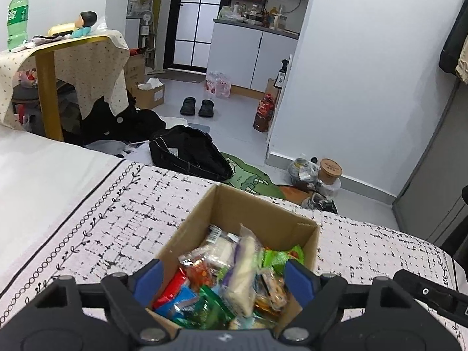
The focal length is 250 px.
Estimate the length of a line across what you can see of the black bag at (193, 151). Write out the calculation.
Actual span ≈ 38.3 cm
Endpoints: (149, 140), (228, 161)
Apparent span = sqrt((228 - 149)^2 + (161 - 140)^2) = 82 px
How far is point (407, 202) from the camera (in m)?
1.202
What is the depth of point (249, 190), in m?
1.209
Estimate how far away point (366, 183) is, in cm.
133.8
